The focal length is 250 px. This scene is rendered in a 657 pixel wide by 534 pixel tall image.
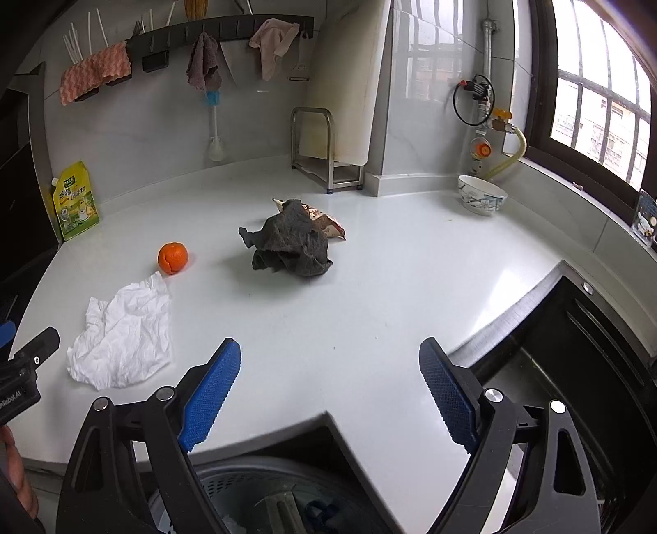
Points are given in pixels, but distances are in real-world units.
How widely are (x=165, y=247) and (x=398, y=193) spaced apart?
43.5cm

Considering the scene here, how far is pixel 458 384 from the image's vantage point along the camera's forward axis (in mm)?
75

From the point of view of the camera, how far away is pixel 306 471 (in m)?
0.176

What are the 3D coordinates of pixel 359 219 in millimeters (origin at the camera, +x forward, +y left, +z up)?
(394, -47, 97)

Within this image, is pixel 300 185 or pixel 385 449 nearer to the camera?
pixel 385 449

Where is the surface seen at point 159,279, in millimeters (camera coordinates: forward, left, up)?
(259, 209, 2)

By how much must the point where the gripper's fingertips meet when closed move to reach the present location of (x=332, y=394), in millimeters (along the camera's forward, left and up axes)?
(49, -1, -50)

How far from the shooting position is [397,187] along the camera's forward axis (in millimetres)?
481

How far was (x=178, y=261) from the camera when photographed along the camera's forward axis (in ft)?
0.887

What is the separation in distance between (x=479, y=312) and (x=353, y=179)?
0.361 m

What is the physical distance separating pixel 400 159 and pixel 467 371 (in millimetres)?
475

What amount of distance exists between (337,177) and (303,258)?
0.299 m

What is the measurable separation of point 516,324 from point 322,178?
1.402 ft

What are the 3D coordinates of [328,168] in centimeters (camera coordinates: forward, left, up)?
(43.8, 0.3, 20.8)

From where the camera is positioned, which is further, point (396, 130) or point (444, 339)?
point (396, 130)

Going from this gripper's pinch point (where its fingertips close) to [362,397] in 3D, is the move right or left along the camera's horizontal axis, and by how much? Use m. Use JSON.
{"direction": "right", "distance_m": 0.023}

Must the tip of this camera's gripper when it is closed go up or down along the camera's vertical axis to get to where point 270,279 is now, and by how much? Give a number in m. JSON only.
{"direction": "up", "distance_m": 0.037}

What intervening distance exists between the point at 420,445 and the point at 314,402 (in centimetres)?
8.6

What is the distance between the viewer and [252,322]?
0.230 metres

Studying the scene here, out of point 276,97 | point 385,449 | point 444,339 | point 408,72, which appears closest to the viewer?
point 385,449

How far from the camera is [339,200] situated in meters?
0.451

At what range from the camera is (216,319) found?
0.751 feet

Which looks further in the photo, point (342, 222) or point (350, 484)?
point (342, 222)

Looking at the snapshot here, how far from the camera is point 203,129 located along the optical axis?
456 millimetres

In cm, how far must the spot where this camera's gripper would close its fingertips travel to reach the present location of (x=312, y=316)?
11.1

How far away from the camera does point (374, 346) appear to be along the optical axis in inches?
8.47

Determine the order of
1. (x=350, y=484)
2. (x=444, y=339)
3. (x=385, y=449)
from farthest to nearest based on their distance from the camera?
(x=444, y=339)
(x=350, y=484)
(x=385, y=449)
